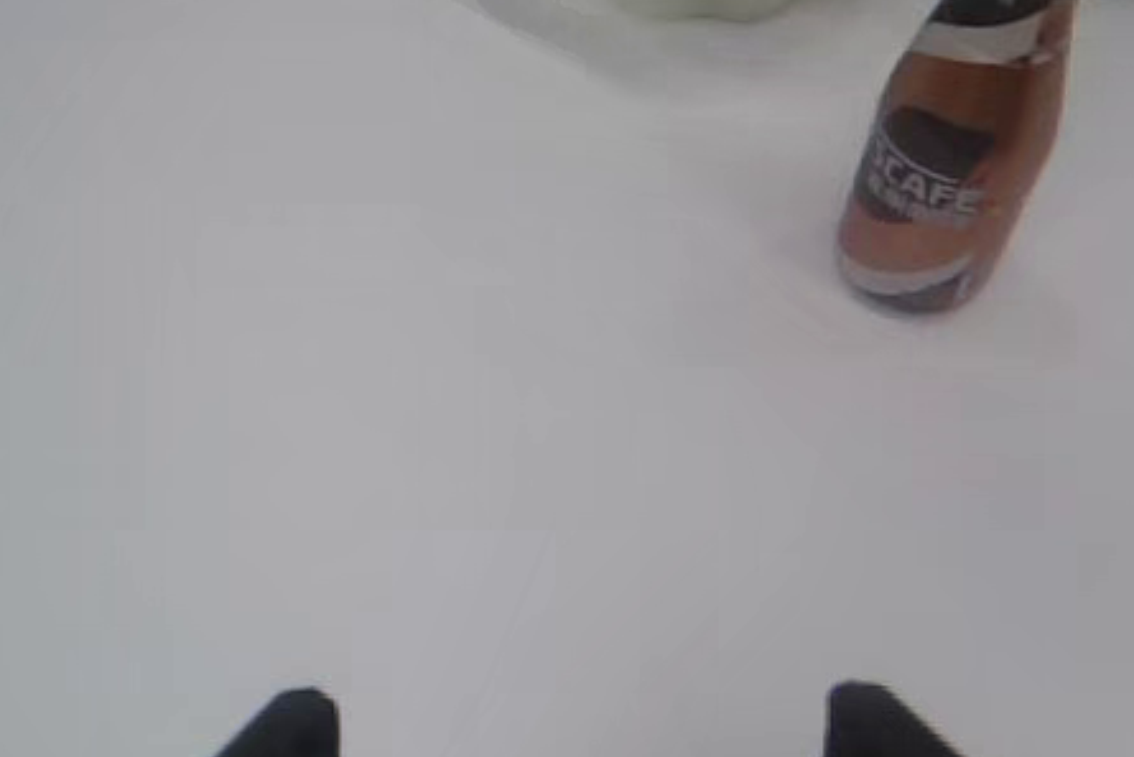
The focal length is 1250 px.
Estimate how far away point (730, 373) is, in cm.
42.8
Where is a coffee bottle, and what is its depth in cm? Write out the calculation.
Pixel: (961, 113)
Edge pixels: (888, 82), (1055, 138)
Size in the image = √((1055 − 888)² + (138 − 82)²) = 176 px
True size ≈ 5.3 cm
Distance = focal length × true size / size in the image = 1250 × 5.3 / 176 = 37.6 cm
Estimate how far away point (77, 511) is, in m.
0.39
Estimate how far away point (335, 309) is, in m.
0.44
